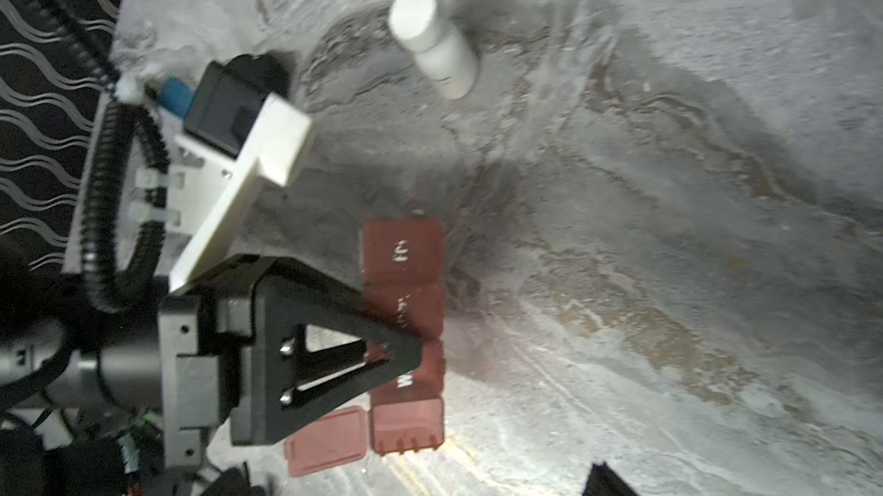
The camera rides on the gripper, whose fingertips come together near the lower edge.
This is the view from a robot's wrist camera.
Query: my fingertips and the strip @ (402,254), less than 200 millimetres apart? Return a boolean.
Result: True
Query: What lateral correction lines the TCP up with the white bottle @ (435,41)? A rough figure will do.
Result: My estimate is 14 millimetres to the right.
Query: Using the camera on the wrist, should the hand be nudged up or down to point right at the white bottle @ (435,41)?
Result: Needs to go up.
